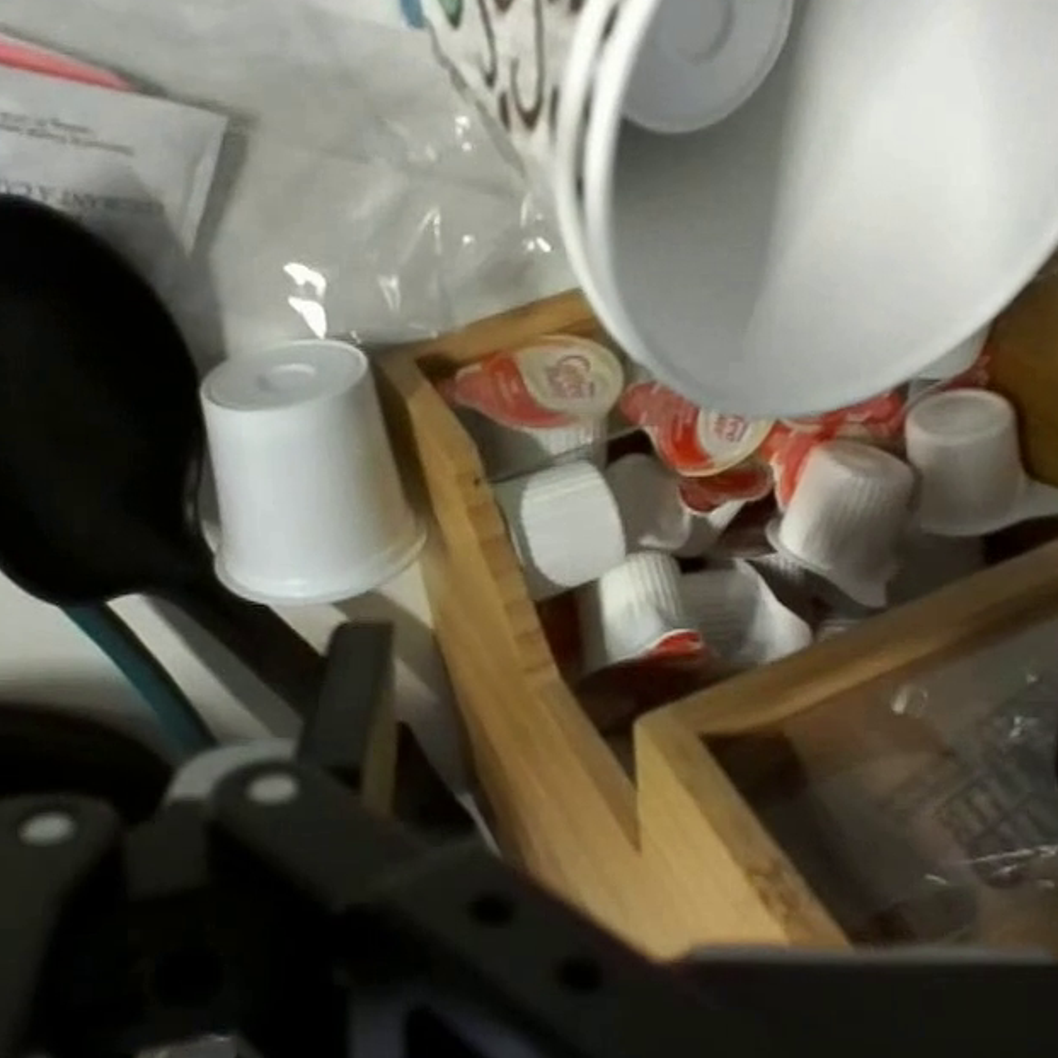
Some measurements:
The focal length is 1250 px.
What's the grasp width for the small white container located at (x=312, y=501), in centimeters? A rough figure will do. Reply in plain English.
4 centimetres, roughly.
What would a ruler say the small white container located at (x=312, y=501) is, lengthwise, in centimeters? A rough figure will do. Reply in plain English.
Around 6 centimetres, longest side.
